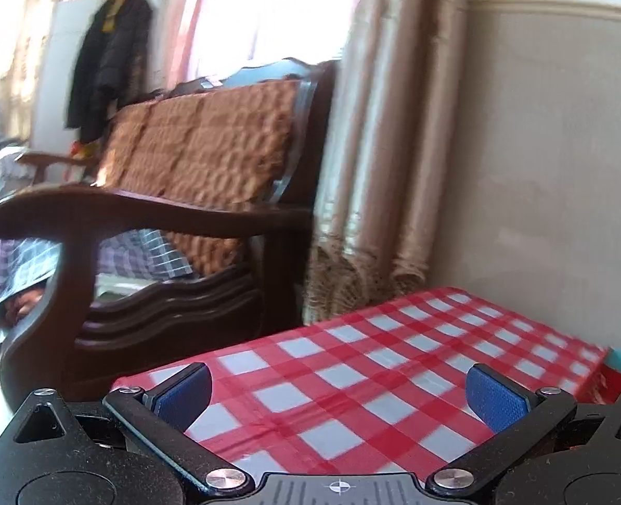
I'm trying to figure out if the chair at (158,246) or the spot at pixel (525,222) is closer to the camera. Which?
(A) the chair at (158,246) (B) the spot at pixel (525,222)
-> (B)
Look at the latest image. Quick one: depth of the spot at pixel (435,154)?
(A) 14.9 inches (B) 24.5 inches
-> (B)
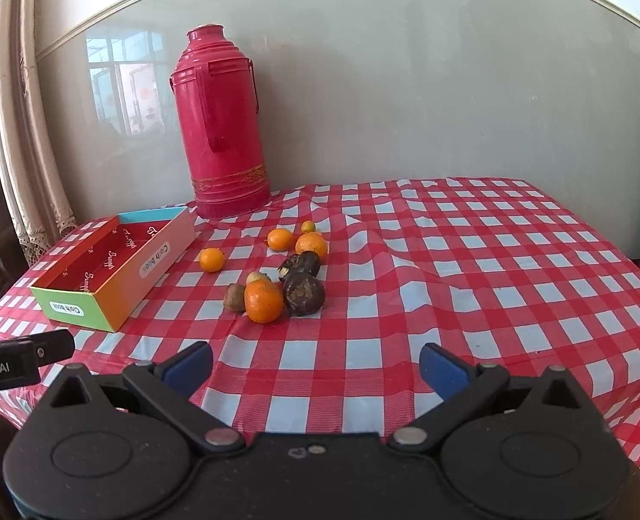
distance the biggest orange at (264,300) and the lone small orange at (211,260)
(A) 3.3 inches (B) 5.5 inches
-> (B)
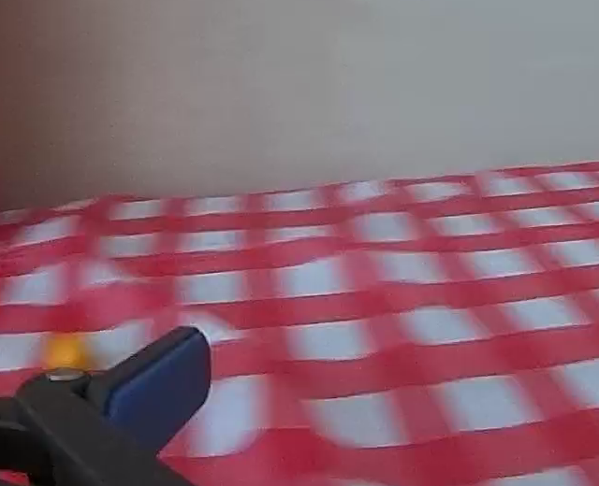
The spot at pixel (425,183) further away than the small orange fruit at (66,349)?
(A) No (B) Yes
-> (B)
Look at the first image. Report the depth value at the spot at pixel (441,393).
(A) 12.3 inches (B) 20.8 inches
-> (A)
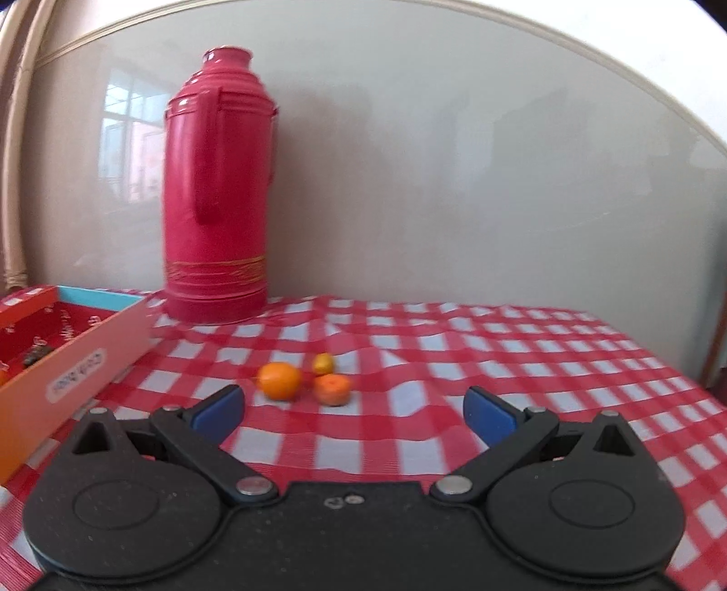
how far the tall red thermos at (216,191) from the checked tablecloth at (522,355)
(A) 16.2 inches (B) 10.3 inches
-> (A)
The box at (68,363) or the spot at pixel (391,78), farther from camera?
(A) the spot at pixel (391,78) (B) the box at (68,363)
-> (A)
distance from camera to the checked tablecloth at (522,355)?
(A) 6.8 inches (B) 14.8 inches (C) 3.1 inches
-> (B)
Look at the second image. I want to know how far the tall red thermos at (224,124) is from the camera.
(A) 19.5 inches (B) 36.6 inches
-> (A)
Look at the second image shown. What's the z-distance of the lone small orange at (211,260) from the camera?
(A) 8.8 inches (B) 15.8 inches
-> (B)
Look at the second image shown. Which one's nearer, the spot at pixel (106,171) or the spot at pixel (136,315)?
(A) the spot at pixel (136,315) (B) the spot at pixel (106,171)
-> (A)
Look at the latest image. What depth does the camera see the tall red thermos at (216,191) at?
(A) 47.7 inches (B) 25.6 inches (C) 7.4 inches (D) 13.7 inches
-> (D)
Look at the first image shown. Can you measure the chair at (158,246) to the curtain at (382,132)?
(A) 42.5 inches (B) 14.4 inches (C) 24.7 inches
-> (C)
